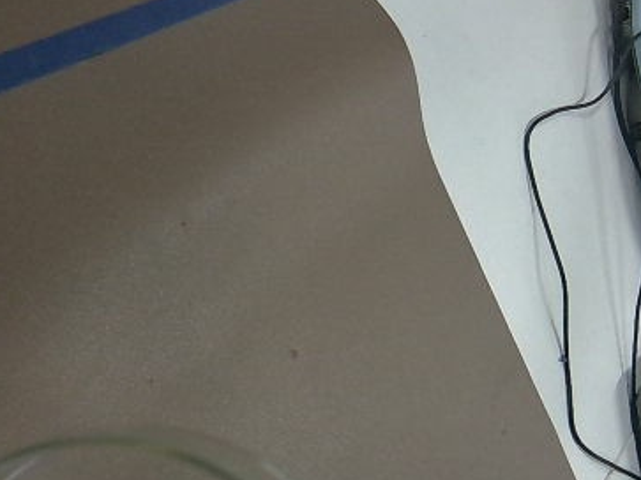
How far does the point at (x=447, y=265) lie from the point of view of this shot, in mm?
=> 348 mm.
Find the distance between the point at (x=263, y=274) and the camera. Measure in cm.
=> 28 cm.
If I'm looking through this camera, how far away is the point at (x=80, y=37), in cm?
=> 25 cm.
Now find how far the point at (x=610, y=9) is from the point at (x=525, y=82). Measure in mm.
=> 187 mm.
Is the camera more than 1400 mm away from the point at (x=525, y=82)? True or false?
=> False.
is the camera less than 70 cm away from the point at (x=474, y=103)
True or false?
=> True.
